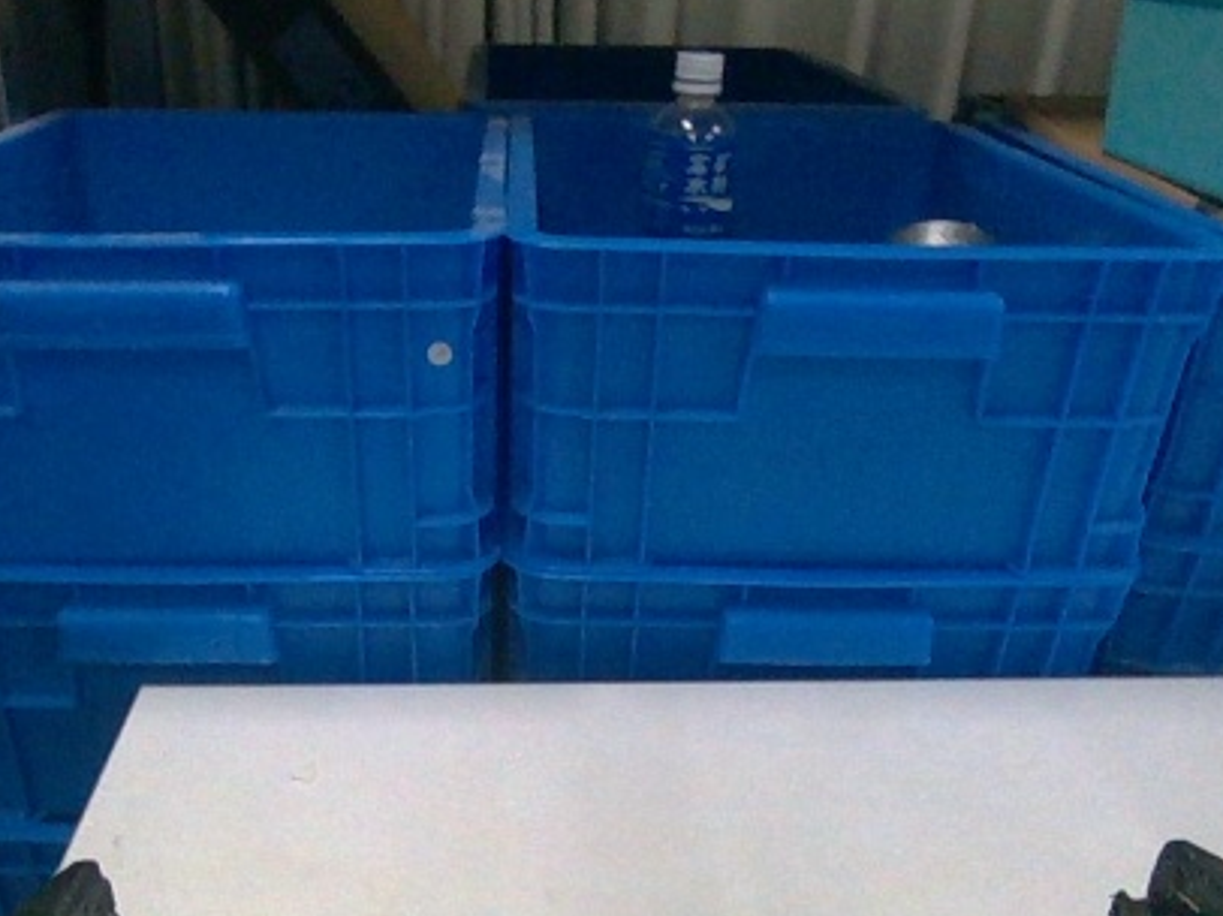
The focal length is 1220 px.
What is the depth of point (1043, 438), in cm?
55.5
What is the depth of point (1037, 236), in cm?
68.9
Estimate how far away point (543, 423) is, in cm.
55.5
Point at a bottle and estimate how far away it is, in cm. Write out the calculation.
Pixel: (688, 146)
Edges: (650, 143), (731, 145)
Size in pixels = √((731 − 650)² + (145 − 143)²) = 81 px
Real size ≈ 5.3 cm
Depth = focal length × real size ÷ size in pixels = 1220 × 5.3 ÷ 81 = 79.8 cm
